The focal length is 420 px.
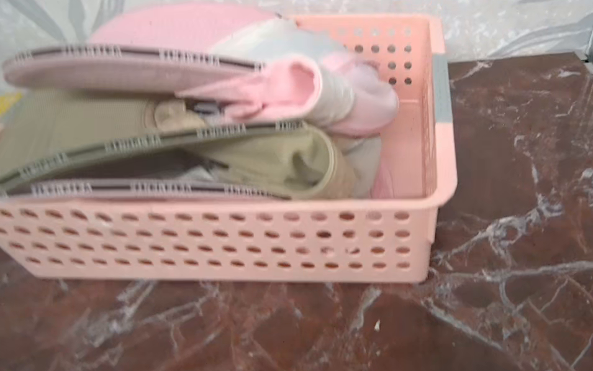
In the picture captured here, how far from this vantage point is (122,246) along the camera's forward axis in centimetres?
28.9

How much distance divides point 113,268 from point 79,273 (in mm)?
27

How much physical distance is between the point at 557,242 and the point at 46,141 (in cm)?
33.1

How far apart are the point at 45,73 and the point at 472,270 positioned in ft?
0.866

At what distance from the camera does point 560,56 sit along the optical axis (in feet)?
1.320

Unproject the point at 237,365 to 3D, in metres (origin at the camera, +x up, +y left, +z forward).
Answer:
(-0.097, 0.030, 0.267)

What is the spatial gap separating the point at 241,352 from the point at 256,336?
0.011 metres

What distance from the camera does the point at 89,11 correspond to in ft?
1.589

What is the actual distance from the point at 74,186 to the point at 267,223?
3.55 inches

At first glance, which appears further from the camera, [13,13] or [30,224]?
[13,13]

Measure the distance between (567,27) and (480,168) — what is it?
25.5 cm

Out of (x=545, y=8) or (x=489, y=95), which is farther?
(x=545, y=8)

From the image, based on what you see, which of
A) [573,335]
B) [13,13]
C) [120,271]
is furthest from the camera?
[13,13]

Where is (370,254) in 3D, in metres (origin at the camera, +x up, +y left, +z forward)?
(-0.038, -0.046, 0.251)

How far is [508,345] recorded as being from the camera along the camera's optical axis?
230 millimetres

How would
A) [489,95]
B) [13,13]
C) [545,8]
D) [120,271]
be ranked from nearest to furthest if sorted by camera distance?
[120,271] < [489,95] < [545,8] < [13,13]

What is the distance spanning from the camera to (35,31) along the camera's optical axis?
1.655 ft

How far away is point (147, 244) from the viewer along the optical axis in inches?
11.12

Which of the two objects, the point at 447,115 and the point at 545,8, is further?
the point at 545,8

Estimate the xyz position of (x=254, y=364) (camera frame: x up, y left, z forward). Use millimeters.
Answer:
(-96, 20, 264)

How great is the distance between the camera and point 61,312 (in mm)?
320

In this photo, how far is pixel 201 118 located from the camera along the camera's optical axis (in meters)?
0.273

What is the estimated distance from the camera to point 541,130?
0.336 m
